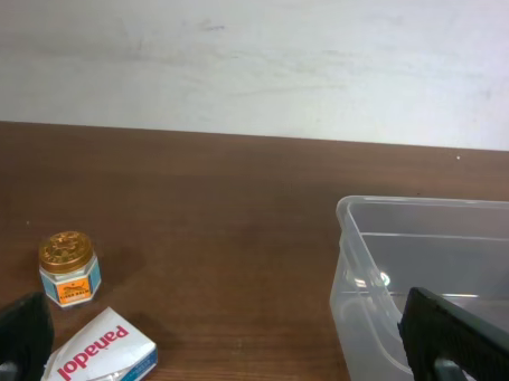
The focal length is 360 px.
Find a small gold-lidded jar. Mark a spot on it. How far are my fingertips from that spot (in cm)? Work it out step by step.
Where the fingertips would meet: pixel (226, 309), depth ~ 9.5 cm
Small gold-lidded jar: pixel (66, 254), depth ~ 27.5 cm
Ahead = object depth - fingertip depth = 27.5 - 9.5 = 18.0 cm
Right of the fingertips ~ -12.4 cm
Down from the fingertips ~ 2.2 cm
Distance = sqrt(ahead**2 + right**2 + down**2) = sqrt(18.0**2 + (-12.4)**2 + 2.2**2) = 22.0 cm
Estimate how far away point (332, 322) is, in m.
0.301
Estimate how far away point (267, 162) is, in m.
0.547
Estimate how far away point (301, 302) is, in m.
0.317
